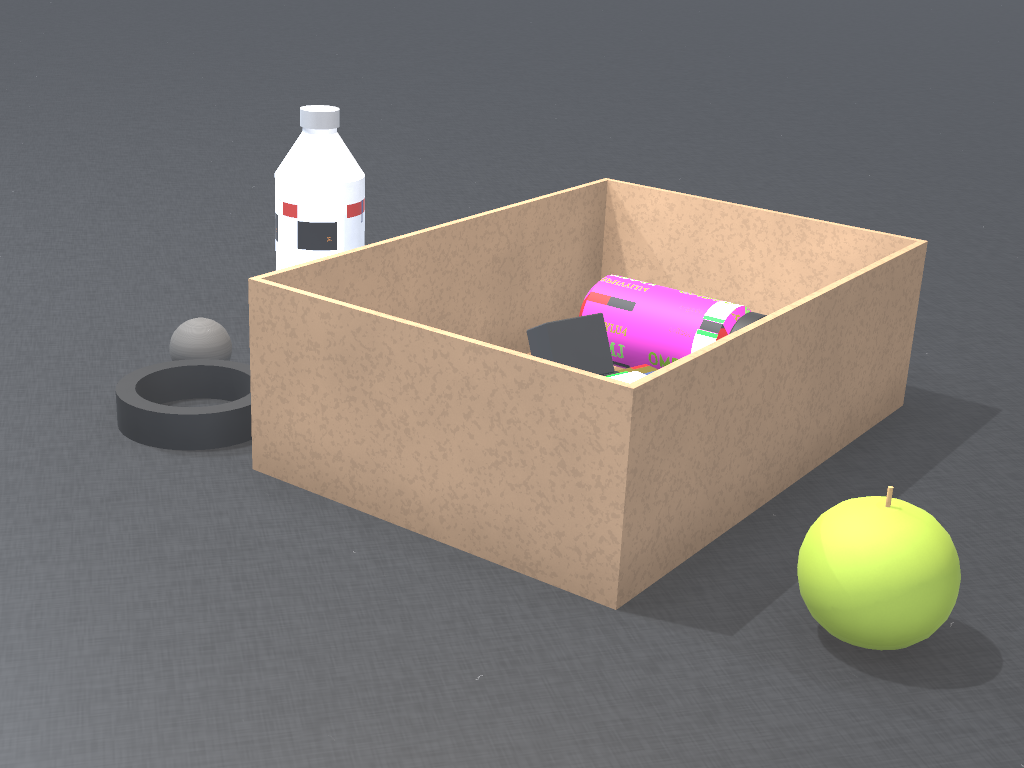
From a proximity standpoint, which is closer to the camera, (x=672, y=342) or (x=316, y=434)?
(x=316, y=434)

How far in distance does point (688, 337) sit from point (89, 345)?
1.449 feet

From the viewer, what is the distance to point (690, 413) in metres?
0.739

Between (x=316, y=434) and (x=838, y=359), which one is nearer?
(x=316, y=434)

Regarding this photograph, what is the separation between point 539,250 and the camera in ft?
3.455

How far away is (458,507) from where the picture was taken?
77.2 cm

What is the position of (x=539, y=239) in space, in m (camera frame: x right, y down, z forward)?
(0.020, -0.106, 1.050)

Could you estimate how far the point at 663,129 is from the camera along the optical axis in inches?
77.60

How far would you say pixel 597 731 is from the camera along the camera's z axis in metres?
0.625

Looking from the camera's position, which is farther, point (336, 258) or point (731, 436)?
point (336, 258)

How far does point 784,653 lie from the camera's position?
693mm

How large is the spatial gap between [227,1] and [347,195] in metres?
2.289

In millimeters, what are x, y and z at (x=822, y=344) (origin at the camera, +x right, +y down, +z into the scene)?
(187, -24, 864)

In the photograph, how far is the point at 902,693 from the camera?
66.4 cm

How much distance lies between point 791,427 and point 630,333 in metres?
0.162

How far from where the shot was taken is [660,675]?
669mm

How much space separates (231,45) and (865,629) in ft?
6.954

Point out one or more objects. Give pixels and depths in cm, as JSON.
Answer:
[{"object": "cube", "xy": [574, 343], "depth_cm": 90.7}]
